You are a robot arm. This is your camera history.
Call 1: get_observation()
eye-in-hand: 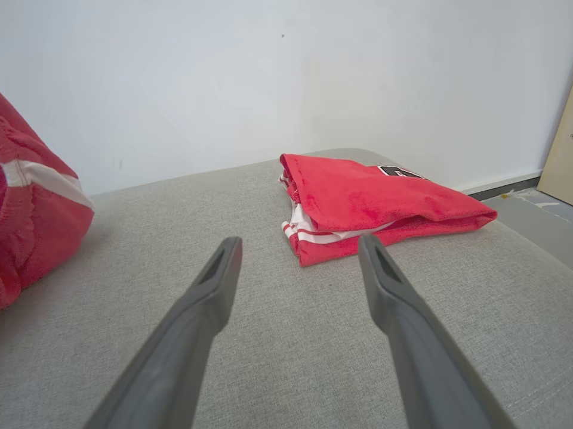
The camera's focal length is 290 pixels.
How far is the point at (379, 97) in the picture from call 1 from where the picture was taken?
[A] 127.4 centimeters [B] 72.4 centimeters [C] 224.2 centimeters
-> B
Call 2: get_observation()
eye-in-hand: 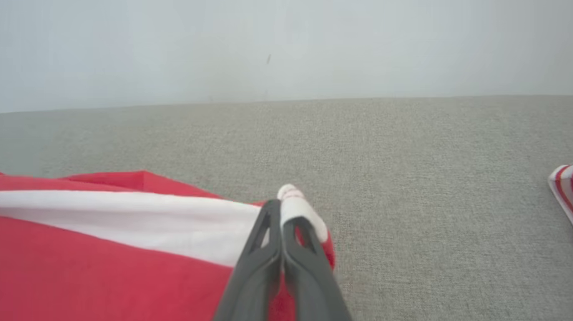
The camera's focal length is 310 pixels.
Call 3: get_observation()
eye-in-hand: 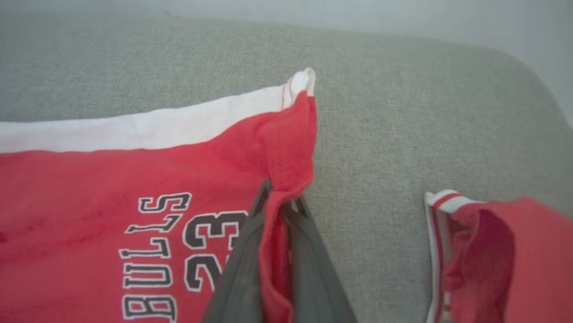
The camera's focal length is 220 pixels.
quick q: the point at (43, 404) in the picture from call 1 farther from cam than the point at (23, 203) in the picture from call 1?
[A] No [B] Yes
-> A
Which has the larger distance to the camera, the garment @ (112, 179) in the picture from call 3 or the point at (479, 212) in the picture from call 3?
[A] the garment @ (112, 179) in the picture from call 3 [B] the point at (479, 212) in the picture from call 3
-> A
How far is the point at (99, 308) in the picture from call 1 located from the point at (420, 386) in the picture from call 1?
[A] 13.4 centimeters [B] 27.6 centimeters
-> B
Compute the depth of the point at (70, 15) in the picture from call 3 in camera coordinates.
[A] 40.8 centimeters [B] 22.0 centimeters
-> B
